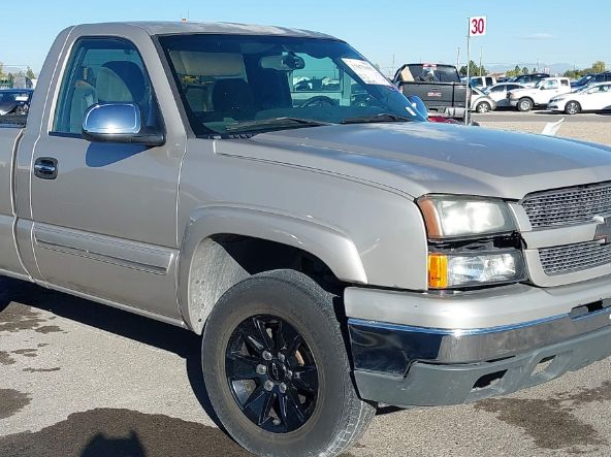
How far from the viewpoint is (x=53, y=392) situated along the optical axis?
5.15m

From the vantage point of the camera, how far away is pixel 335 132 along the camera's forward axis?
15.0 ft

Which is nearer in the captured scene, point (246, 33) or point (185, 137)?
point (185, 137)

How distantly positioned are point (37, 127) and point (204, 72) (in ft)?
3.88

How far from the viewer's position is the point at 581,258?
3977 millimetres

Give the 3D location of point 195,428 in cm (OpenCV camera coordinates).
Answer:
(-55, 101, 461)

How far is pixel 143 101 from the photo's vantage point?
490cm

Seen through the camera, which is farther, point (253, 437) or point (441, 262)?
point (253, 437)

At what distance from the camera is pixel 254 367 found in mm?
4251

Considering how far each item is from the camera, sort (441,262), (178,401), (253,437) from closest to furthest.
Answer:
(441,262), (253,437), (178,401)

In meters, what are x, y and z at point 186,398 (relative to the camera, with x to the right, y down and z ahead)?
(-0.66, 0.94, 5.05)

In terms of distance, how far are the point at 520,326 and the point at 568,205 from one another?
2.06 feet

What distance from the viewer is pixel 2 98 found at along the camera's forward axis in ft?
71.6

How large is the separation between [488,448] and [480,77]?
45100 millimetres

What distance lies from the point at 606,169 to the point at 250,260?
173 centimetres

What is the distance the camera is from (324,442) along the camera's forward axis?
3.96 m

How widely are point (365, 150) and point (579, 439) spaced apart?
69.6 inches

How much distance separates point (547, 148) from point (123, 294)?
2292mm

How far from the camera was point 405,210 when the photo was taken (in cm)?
362

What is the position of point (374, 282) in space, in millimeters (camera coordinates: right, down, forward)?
(273, 214, 3684)

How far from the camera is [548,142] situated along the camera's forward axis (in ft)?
15.0

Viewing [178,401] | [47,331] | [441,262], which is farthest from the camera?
[47,331]
